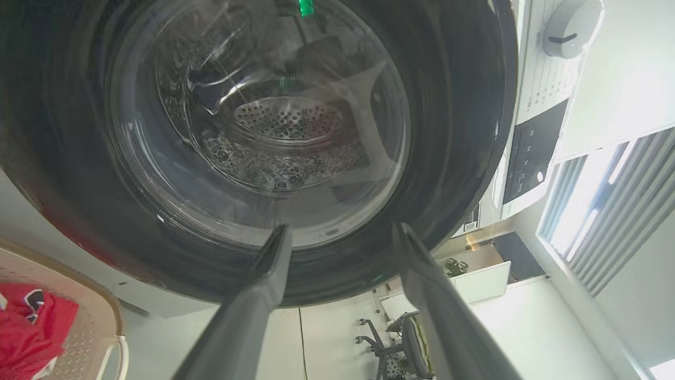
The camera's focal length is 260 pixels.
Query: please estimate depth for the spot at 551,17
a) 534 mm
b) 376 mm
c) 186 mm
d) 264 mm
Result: d
